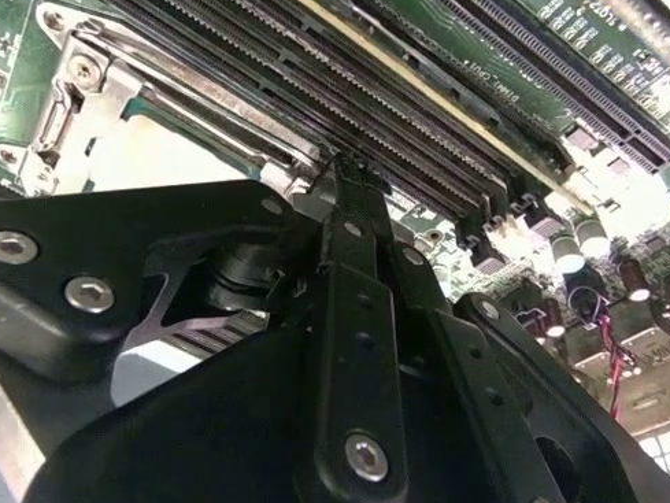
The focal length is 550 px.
Operator: Where along the depth axis is pixel [474, 302], counting from the camera? In meters, please. Format: JSON
Robot: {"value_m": 0.119}
Operator: does the camera sit more than 0.2m from pixel [178, 11]
Format: JSON
Robot: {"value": false}
Operator: Give the depth of pixel [472, 47] relative to the camera. In meters, please. Format: JSON
Robot: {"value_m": 0.131}
